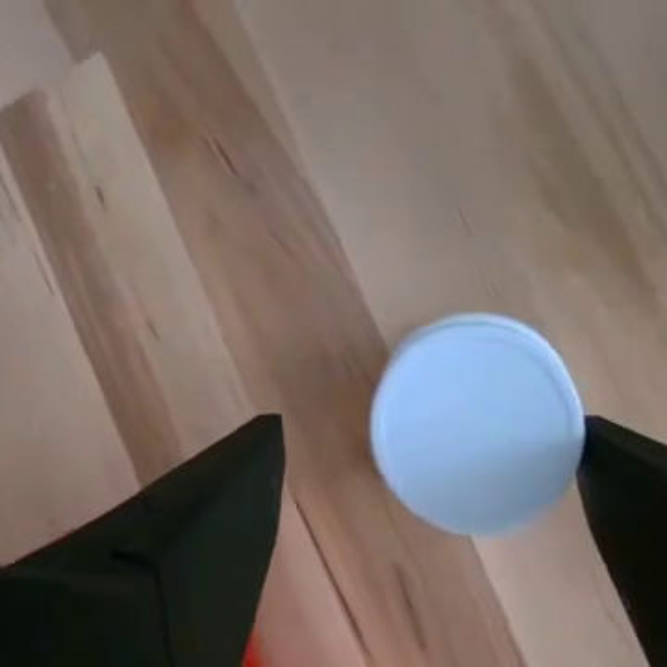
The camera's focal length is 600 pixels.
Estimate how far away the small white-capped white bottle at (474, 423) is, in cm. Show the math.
Physical size ≈ 3.6 cm
Edges: (426, 326), (525, 523)
Apparent size = √((525 - 426)² + (523 - 326)²) = 220 px
Depth = focal length · physical size / apparent size = 600 · 3.6 / 220 = 9.8 cm
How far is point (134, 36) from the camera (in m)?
0.186
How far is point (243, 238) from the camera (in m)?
0.180
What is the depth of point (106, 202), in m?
0.188
